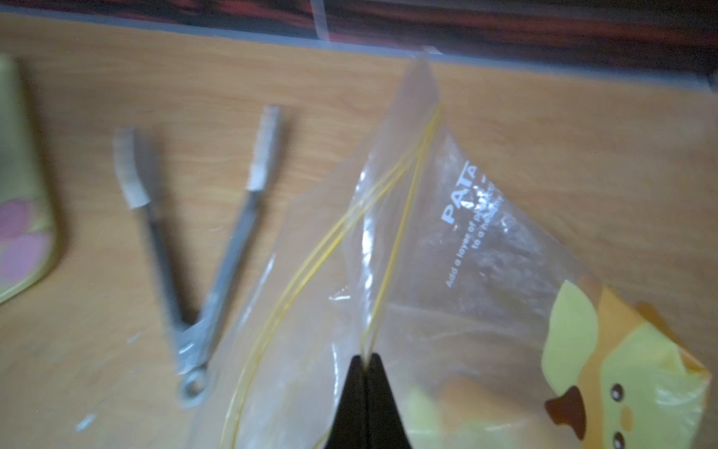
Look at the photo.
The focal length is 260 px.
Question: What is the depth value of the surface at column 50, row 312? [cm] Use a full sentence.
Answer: The camera sees the surface at column 50, row 312 at a depth of 22.2 cm.

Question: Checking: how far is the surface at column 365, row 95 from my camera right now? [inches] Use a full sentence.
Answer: In camera coordinates, the surface at column 365, row 95 has a depth of 11.8 in.

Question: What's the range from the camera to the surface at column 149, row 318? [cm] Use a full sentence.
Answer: Looking through the camera, the surface at column 149, row 318 is about 21.9 cm away.

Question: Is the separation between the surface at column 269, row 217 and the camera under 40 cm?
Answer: Yep

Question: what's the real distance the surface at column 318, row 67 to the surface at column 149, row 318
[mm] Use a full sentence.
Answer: The direct distance between the surface at column 318, row 67 and the surface at column 149, row 318 works out to 298 mm.

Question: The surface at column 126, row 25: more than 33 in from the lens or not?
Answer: Nope

